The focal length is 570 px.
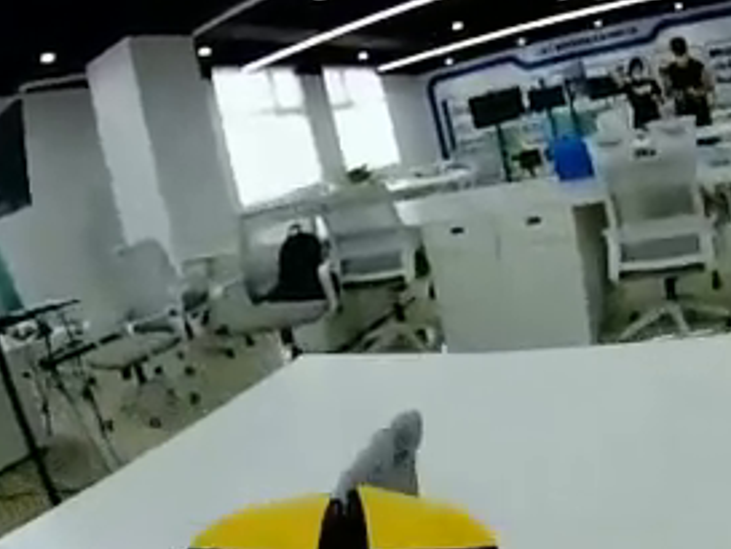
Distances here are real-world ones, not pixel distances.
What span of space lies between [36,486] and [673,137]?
12.197 ft

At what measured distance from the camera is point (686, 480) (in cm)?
50.9

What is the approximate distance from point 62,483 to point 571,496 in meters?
2.523

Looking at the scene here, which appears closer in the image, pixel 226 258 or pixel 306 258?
pixel 306 258

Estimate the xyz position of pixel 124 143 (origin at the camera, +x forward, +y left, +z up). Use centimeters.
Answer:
(430.2, 199.1, 107.7)

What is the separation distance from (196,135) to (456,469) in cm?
441.0

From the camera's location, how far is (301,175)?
5.585m

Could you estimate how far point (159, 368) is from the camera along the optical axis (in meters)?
3.780

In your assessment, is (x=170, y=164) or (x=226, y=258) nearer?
(x=226, y=258)

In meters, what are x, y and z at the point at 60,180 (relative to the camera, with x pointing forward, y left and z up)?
(4.482, 2.719, 0.813)

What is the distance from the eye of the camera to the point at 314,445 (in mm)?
820

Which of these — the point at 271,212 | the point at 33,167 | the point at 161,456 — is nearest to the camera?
the point at 161,456

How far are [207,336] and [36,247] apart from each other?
178.7 centimetres

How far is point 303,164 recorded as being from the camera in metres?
5.585

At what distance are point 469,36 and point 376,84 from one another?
106.7 cm

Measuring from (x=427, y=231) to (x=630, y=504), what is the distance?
7.986 ft

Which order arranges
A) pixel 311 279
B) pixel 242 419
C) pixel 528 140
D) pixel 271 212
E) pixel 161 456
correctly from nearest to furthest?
1. pixel 161 456
2. pixel 242 419
3. pixel 311 279
4. pixel 271 212
5. pixel 528 140

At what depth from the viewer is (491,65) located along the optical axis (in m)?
5.237

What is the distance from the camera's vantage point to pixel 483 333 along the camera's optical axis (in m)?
2.853

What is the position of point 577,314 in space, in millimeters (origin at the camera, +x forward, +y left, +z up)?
(2574, -1012, -200)

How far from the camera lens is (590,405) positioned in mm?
730

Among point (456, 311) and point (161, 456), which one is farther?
point (456, 311)

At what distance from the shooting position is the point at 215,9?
4.282 m
